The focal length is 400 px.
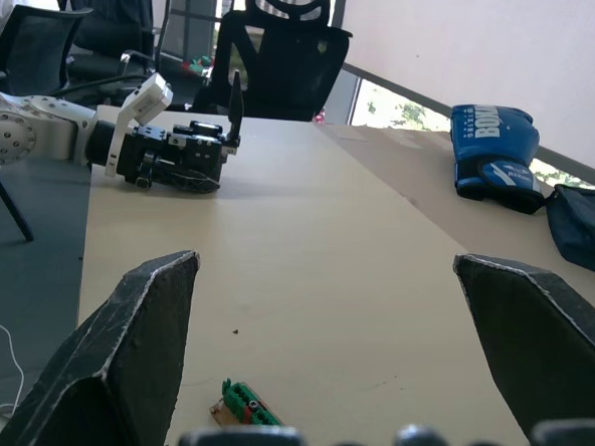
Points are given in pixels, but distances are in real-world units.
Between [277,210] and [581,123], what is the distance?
74.0cm

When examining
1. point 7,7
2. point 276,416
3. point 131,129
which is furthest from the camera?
point 7,7

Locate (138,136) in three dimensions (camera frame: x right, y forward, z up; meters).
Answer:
(-0.166, 0.415, 0.091)

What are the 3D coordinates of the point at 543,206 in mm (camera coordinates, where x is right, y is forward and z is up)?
(397, 625, 26)

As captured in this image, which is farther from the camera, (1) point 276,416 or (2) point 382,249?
(2) point 382,249

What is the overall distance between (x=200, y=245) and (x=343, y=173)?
0.288 m

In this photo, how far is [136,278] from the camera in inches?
2.96

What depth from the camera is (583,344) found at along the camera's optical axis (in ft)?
0.201

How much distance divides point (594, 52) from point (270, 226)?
0.828 m

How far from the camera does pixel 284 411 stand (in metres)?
0.231

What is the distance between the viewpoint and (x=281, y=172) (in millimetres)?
550

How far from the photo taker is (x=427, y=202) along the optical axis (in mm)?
553

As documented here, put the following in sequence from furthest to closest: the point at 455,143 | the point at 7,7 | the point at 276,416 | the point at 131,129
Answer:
the point at 7,7 → the point at 455,143 → the point at 131,129 → the point at 276,416

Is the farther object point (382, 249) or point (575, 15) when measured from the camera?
point (575, 15)

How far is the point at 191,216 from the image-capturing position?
412mm

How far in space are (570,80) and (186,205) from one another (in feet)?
2.847

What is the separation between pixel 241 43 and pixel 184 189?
1099 millimetres

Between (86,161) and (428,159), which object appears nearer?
(86,161)

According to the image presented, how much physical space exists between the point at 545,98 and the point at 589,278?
0.596 m

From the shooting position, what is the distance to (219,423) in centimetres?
21.8

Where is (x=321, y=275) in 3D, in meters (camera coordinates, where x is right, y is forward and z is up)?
(0.022, 0.358, -0.048)

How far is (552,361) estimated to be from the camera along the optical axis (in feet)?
0.223

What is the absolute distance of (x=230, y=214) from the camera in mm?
429
